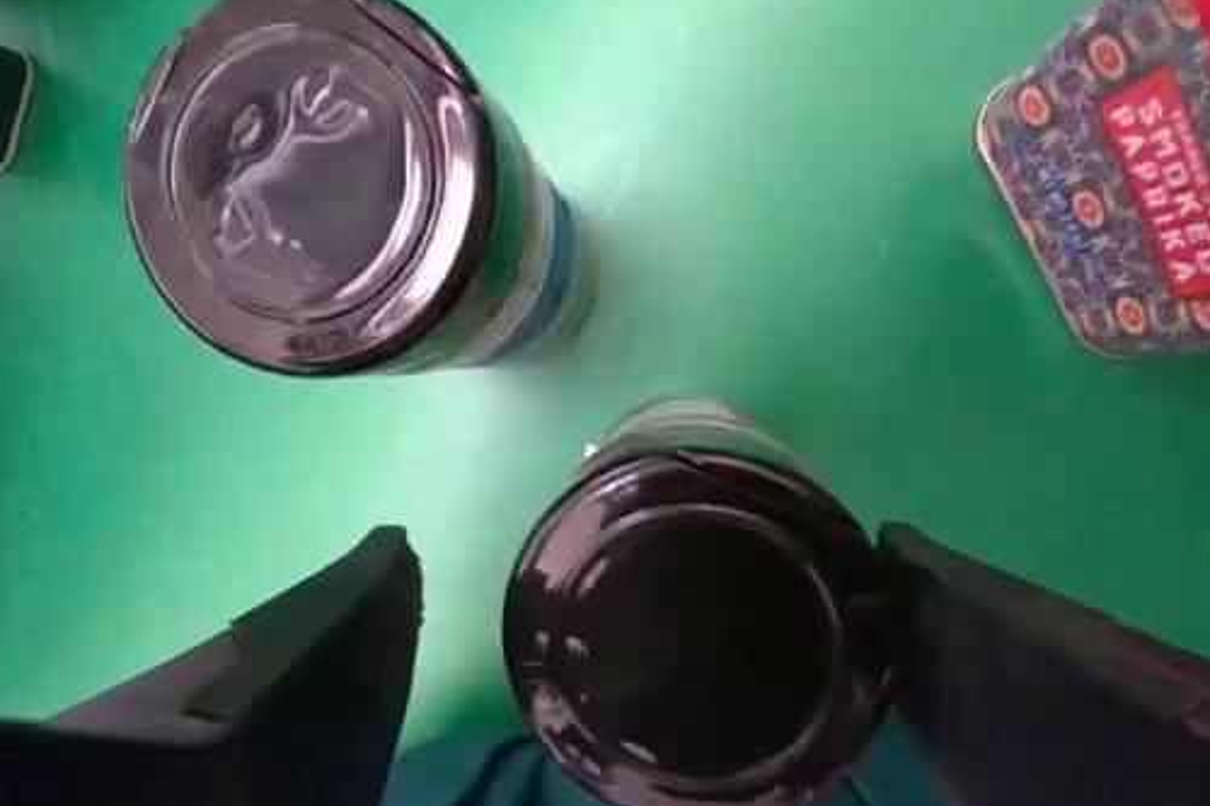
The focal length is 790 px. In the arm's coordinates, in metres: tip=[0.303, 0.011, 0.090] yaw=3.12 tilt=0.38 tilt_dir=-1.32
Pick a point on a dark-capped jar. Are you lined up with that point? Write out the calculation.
Dark-capped jar: pixel (695, 630)
Spot straight below the gripper: (641, 566)
Gap right in the picture ≈ 0.006 m
Gap up in the picture ≈ -0.003 m
Picture right, in the arm's axes = (cos(yaw), sin(yaw)) = (cos(3.12), sin(3.12)) = (-1.000, 0.022)
Picture up, in the arm's axes = (-sin(yaw), cos(yaw)) = (-0.022, -1.000)
Move = gap right × picture right + gap up × picture up = 0.006 × (-1.000, 0.022) + (-0.003) × (-0.022, -1.000) = (-0.006, 0.003) m
Target = tip + move = (0.303, 0.011) + (-0.006, 0.003) = (0.297, 0.014) m
Length of the move = √((-0.006)² + 0.003²) = 0.007 m
Lined up (within 0.02 m)? 0.007 < 0.02, so yes
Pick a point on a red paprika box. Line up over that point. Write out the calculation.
Red paprika box: pixel (1189, 185)
Spot straight below the gripper: (641, 566)
Gap right in the picture ≈ 0.082 m
Gap up in the picture ≈ 0.056 m
Picture right, in the arm's axes = (cos(yaw), sin(yaw)) = (cos(3.12), sin(3.12)) = (-1.000, 0.022)
Picture up, in the arm's axes = (-sin(yaw), cos(yaw)) = (-0.022, -1.000)
Move = gap right × picture right + gap up × picture up = 0.082 × (-1.000, 0.022) + 0.056 × (-0.022, -1.000) = (-0.083, -0.054) m
Target = tip + move = (0.303, 0.011) + (-0.083, -0.054) = (0.220, -0.043) m
Length of the move = √((-0.083)² + (-0.054)²) = 0.099 m
Lined up before the move (within 0.02 m)? 0.099 ≥ 0.02, so no
